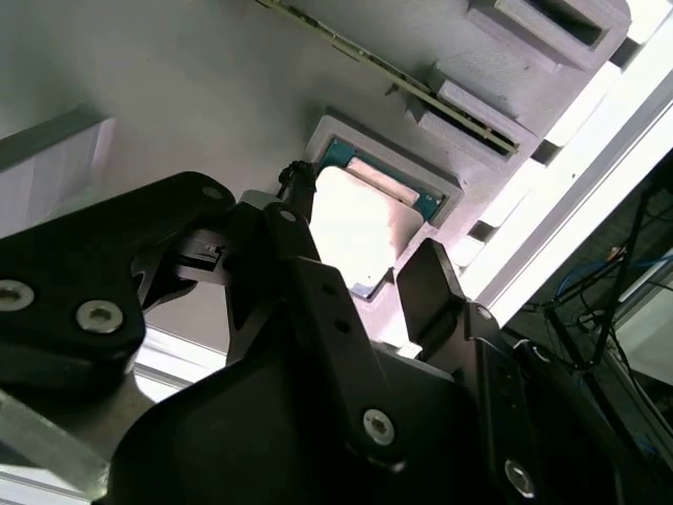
whats closer to the camera the spot at pixel (285, 233) or the spot at pixel (331, 127)
=> The spot at pixel (285, 233)
How far is the spot at pixel (285, 233) from the spot at pixel (528, 170)?
=> Approximately 0.109m
Judge whether the spot at pixel (157, 219) lies more than 0.06m away from the camera. (yes/no)
=> Yes
The spot at pixel (559, 162) and the spot at pixel (331, 127): distance?
=> Approximately 0.092m
Can you tell how far the spot at pixel (20, 35) is from the camera?
=> Approximately 0.140m
Please tell me the depth of the spot at pixel (528, 170) as seen from the camera.
=> Approximately 0.164m
How far do you reckon the spot at pixel (608, 190) is from the spot at pixel (157, 219)?
=> Approximately 0.168m
